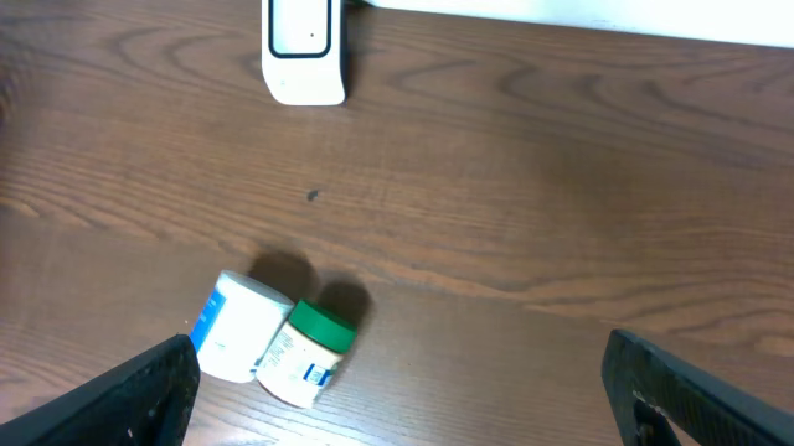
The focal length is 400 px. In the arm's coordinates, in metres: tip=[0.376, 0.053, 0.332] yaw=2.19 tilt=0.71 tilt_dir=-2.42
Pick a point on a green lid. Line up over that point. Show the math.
Green lid: pixel (313, 321)
Going straight down, the gripper lands at: (422, 345)
Gap right in the picture ≈ -0.101 m
Gap up in the picture ≈ 0.020 m
Picture right, in the arm's axes = (cos(yaw), sin(yaw)) = (cos(2.19), sin(2.19)) = (-0.580, 0.814)
Picture up, in the arm's axes = (-sin(yaw), cos(yaw)) = (-0.814, -0.580)
Move = gap right × picture right + gap up × picture up = -0.101 × (-0.580, 0.814) + 0.020 × (-0.814, -0.580) = (0.042, -0.094) m
Goal = tip + move = (0.376, 0.053) + (0.042, -0.094) = (0.418, -0.041) m
Distance to move = √(0.042² + (-0.094)²) = 0.103 m
Already lined up (within 0.02 m)? 0.103 ≥ 0.02, so no
